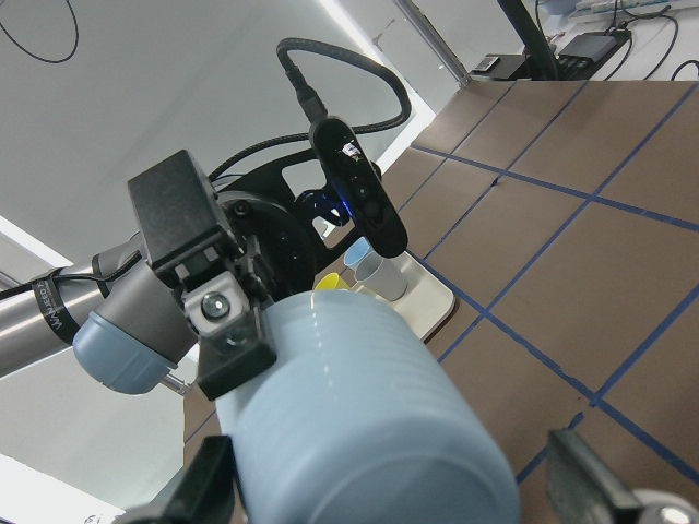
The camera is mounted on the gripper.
What is the distance between the camera and the point at (451, 128)? -> 1289 mm
depth from camera for the point at (604, 370) -> 586 mm
what is distance of the point at (314, 207) to the camera -> 310 mm
